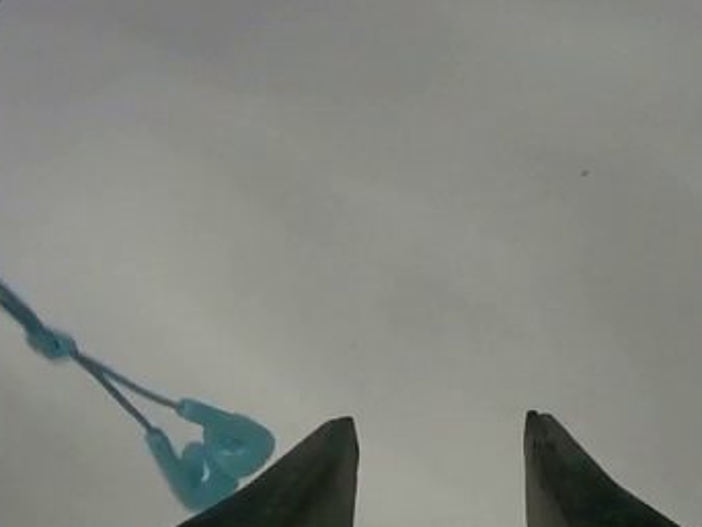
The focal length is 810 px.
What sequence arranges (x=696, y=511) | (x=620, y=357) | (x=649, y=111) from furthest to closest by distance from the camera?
(x=649, y=111) > (x=620, y=357) > (x=696, y=511)

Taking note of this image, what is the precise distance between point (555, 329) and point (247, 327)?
148mm

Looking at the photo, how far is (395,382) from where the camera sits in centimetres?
33.2

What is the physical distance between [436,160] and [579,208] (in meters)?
0.075

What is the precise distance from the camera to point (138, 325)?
16.58 inches

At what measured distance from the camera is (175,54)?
0.504 metres

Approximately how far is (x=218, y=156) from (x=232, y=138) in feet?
0.040

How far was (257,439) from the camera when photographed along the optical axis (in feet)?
1.162

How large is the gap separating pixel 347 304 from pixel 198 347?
8.1 cm

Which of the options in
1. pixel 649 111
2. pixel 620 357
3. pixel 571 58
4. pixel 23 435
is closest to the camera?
pixel 620 357

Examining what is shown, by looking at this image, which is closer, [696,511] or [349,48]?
[696,511]

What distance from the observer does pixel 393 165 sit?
15.07 inches

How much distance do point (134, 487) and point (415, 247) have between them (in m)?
0.168

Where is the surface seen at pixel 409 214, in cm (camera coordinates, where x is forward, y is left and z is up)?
(36.5, -2.6, 2.2)

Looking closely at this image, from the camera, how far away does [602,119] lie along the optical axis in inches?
13.22

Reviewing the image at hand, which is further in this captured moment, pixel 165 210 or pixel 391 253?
pixel 165 210

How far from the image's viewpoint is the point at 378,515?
12.18 inches

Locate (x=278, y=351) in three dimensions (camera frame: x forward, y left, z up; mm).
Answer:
(369, 32, -40)

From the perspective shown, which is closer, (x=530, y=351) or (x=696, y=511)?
(x=696, y=511)

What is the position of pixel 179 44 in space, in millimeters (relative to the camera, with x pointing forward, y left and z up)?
(506, 99, 128)

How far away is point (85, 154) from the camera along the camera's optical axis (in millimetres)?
504

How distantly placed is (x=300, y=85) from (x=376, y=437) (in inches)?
7.91

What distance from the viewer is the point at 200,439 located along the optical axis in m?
0.370
